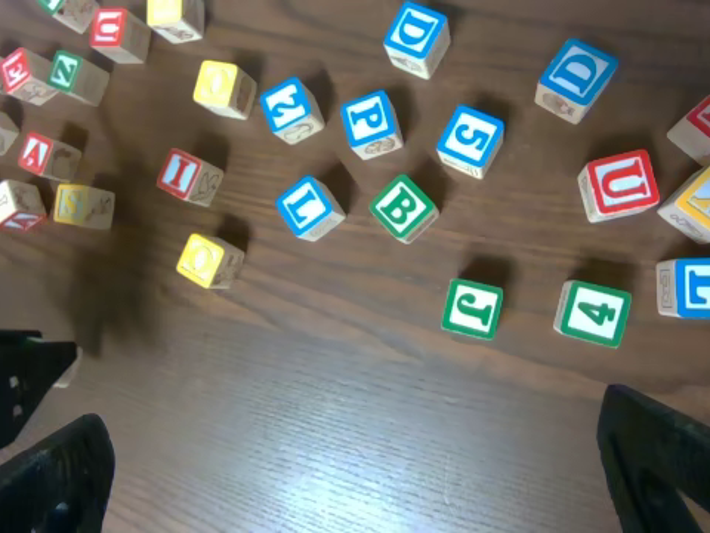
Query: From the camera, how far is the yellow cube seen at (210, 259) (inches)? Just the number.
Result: 12.8
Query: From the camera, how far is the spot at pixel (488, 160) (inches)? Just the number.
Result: 11.1
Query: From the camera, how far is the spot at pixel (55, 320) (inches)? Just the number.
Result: 15.7
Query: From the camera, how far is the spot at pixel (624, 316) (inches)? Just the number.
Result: 10.1
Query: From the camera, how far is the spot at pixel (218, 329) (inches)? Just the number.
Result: 14.0
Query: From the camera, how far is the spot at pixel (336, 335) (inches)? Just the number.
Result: 13.0
